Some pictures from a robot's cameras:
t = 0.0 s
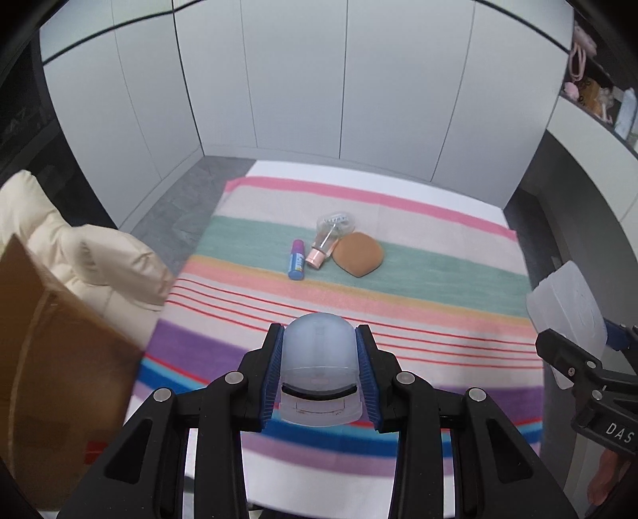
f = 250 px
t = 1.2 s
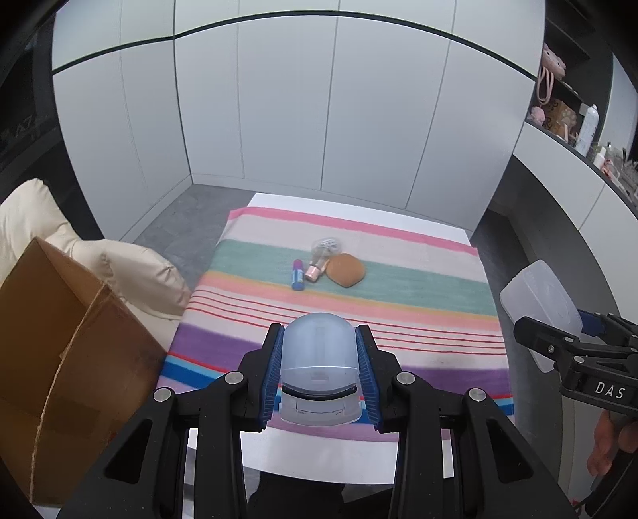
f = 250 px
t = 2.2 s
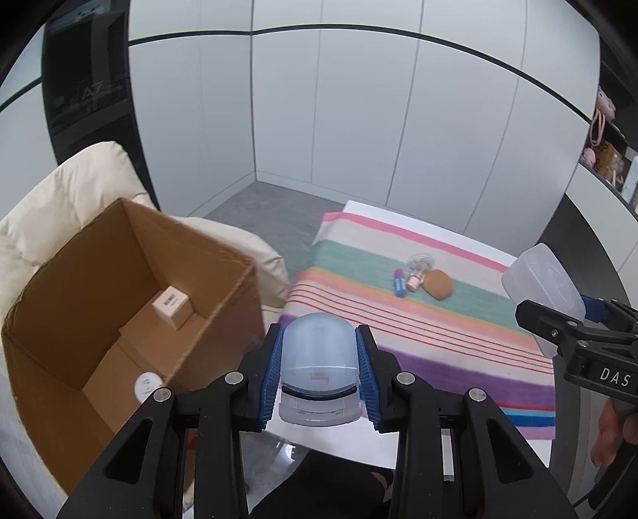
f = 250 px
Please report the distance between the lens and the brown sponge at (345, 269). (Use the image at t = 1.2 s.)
around 40.6 centimeters
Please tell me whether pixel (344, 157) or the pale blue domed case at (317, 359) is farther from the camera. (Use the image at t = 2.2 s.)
pixel (344, 157)
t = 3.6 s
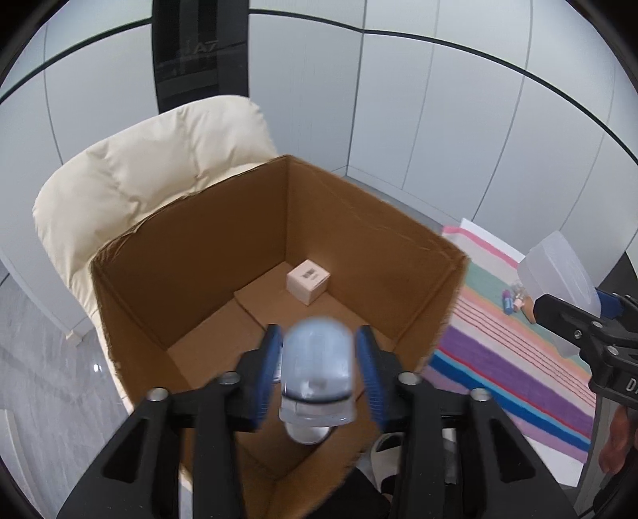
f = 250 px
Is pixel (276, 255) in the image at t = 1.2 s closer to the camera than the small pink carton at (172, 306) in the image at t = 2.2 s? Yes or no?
no
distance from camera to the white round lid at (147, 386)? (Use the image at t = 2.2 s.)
around 27.5 centimeters
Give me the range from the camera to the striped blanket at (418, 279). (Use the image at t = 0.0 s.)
around 30.9 centimeters
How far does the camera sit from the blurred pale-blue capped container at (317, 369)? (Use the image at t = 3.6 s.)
around 10.5 centimeters
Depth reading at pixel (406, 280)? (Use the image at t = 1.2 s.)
around 41.7 centimeters
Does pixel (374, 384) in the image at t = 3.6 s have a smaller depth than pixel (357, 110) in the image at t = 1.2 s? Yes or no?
yes
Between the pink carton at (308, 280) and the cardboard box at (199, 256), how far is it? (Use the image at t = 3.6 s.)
around 17.2 centimeters
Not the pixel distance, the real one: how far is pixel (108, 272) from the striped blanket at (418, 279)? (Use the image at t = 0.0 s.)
around 47.6 centimeters
